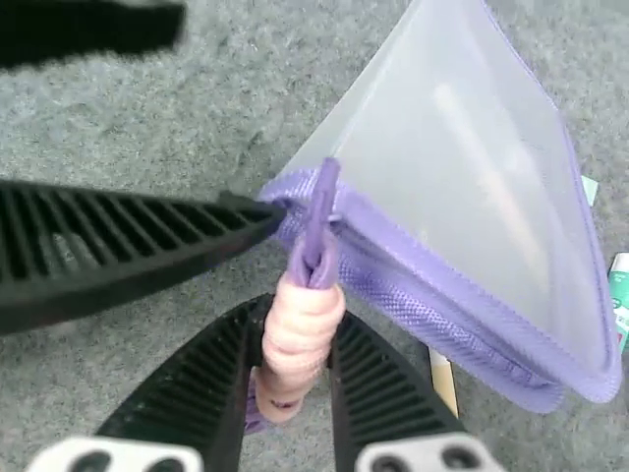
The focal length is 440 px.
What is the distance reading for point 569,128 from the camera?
285 millimetres

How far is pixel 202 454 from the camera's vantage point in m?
0.076

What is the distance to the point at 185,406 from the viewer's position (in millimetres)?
85

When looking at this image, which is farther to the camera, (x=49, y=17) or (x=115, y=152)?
(x=115, y=152)

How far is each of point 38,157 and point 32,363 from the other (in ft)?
0.354

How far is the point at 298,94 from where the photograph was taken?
0.872 ft

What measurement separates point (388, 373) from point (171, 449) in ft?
0.158

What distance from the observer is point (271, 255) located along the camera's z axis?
24.7 cm

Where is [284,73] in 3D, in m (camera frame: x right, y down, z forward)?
(-0.024, -0.098, 0.267)

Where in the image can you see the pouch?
(462, 198)

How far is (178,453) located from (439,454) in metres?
0.043

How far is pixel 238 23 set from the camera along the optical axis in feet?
0.883

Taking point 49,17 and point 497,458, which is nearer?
point 49,17

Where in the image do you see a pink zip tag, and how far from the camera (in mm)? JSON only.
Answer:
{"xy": [294, 366], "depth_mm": 107}

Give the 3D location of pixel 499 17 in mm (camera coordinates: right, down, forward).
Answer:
(115, -144, 293)

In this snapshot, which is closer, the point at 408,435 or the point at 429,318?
the point at 408,435

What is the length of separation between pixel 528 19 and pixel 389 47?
0.100 m

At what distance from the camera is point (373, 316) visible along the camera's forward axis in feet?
0.816

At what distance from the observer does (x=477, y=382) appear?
0.251 metres
